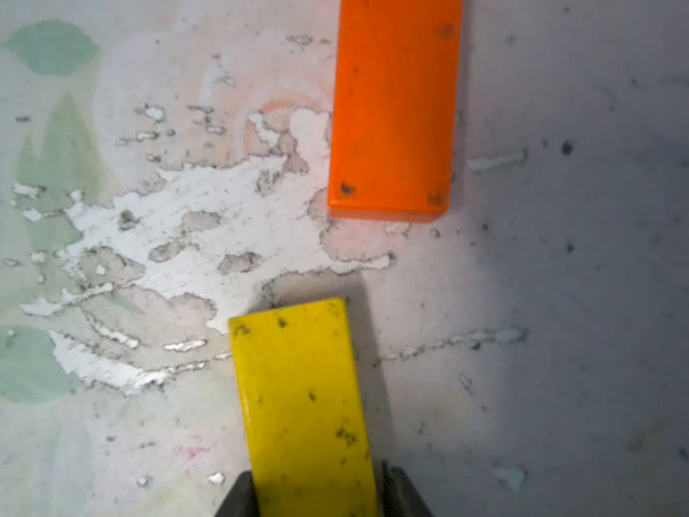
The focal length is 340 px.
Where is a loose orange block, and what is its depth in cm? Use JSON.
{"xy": [395, 97], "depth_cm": 7.9}
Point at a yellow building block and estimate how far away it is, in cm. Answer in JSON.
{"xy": [303, 422], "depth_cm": 8.3}
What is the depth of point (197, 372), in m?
0.097
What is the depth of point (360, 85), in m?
0.080
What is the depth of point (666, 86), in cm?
9.0
